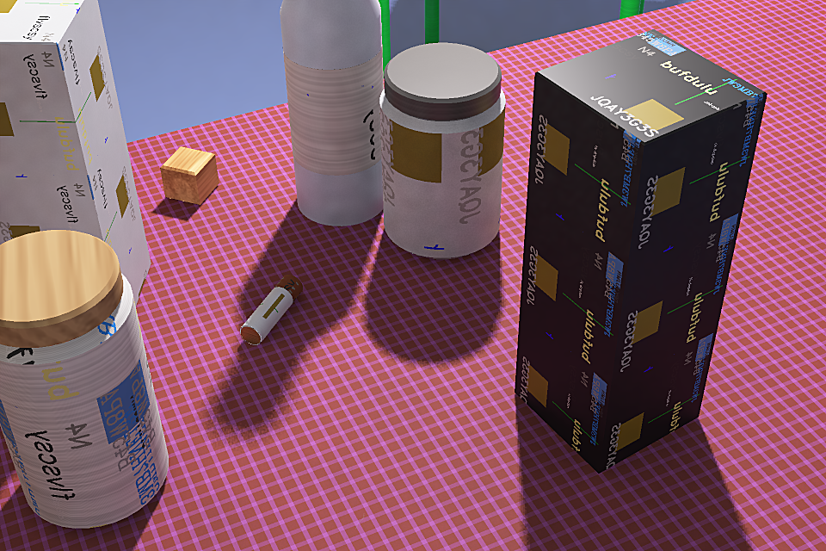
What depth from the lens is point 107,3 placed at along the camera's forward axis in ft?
8.196

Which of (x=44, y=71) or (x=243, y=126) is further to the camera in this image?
(x=243, y=126)

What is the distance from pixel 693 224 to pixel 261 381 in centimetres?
25.8

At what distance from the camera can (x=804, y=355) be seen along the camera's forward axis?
650 mm

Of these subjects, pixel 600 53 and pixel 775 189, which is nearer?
pixel 600 53

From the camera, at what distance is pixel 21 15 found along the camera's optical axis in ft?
1.867

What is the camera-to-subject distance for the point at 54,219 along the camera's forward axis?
0.615 m

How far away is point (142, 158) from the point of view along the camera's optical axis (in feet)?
2.658

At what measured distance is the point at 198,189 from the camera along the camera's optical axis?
757mm

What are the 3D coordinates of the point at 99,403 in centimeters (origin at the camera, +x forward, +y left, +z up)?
(51.0, 13.9, -5.7)

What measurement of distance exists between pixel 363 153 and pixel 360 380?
15.6 cm

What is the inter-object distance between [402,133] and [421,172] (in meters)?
0.026

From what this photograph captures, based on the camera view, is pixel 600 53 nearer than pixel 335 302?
Yes

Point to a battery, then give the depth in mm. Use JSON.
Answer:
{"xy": [271, 310], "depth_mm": 665}

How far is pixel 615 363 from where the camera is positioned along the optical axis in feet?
1.756

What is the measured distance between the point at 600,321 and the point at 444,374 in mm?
134

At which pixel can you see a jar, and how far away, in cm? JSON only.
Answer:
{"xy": [76, 381], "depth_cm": 49.6}

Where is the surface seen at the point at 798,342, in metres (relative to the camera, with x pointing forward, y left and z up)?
(0.658, -0.220, -0.038)

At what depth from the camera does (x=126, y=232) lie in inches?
26.22
